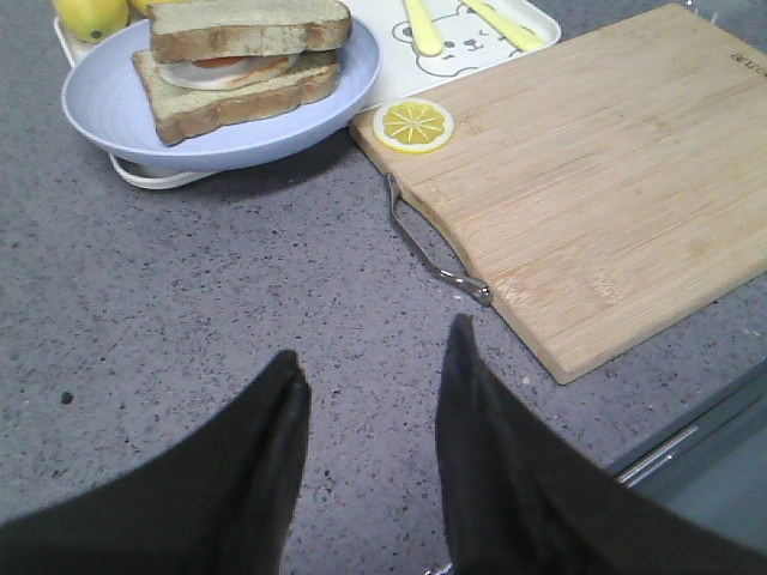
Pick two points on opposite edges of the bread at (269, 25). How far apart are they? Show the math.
Real size ~ 13.1 cm
Edges: (152, 32), (350, 21)
Apparent size = sqrt((350 - 152)**2 + (32 - 21)**2) = 198 px
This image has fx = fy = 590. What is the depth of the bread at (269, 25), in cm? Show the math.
Depth = focal length * real size / apparent size = 590 * 13.1 / 198 = 39.0 cm
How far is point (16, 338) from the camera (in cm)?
32.9
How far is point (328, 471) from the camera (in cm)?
28.1
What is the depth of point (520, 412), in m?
0.10
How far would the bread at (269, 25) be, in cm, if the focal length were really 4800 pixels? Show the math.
Depth = focal length * real size / apparent size = 4800 * 13.1 / 198 = 317.6 cm
